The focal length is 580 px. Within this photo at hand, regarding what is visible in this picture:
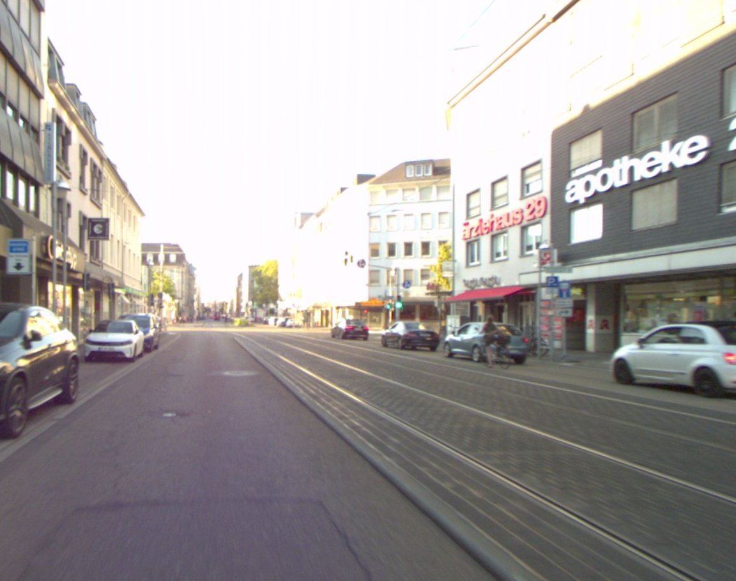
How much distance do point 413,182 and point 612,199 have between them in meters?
41.7

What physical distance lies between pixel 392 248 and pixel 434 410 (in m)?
63.8

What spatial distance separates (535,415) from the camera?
10.2m

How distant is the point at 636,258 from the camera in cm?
2370

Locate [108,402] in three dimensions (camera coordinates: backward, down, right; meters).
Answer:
(-10.26, 2.16, -5.00)

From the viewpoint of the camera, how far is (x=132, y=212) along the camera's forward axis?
45570mm

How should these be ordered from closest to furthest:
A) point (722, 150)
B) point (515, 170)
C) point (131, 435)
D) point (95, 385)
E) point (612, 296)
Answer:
point (131, 435) < point (95, 385) < point (722, 150) < point (612, 296) < point (515, 170)

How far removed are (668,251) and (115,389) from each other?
804 inches

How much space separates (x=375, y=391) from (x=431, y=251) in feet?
185

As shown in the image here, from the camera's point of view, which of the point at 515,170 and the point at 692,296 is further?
the point at 515,170

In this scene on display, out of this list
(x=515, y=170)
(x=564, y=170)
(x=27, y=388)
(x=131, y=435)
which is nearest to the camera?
(x=27, y=388)

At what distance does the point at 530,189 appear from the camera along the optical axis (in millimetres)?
34491

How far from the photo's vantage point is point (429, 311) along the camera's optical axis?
7831 centimetres

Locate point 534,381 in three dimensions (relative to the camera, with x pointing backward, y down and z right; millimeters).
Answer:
(-15469, 2243, 3679)

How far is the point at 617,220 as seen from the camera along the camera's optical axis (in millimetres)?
27352

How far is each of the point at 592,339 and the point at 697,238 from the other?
6579 mm

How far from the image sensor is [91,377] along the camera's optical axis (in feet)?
45.6

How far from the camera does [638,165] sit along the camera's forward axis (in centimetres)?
2601

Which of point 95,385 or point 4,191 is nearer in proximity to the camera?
point 95,385

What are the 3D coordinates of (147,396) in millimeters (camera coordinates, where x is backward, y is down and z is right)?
(-11070, 2159, -4514)

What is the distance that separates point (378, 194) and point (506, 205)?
34894 millimetres

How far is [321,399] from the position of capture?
10899 millimetres

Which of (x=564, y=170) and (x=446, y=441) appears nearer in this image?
(x=446, y=441)
